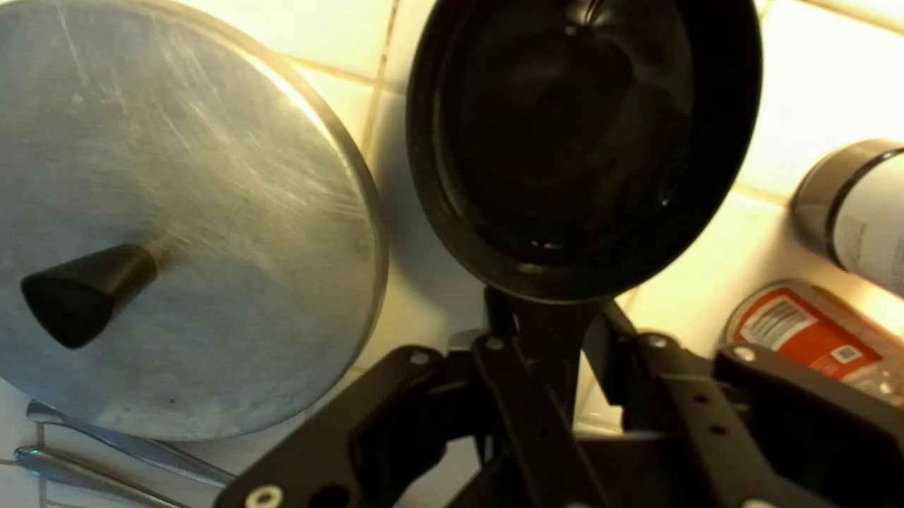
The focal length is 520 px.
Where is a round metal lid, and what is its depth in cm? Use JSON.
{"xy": [234, 232], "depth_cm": 16.1}
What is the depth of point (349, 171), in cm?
15.8
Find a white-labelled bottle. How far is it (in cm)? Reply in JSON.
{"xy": [872, 216], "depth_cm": 15.4}
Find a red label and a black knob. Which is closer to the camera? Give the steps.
Red label: at (812, 339), depth ~ 16.8 cm
Black knob: at (85, 293), depth ~ 13.3 cm
Compare the depths: 13.3 < 16.8
Answer: black knob
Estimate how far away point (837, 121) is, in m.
0.176
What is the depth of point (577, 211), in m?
0.164
